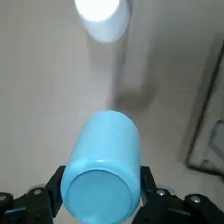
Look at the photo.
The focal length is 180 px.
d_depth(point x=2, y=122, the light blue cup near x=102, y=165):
23 cm.
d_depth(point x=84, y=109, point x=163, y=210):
24 cm.
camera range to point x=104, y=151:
12 cm.
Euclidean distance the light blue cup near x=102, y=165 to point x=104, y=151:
1 cm.
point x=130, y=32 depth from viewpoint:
30 cm.
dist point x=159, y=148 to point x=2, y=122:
30 cm.
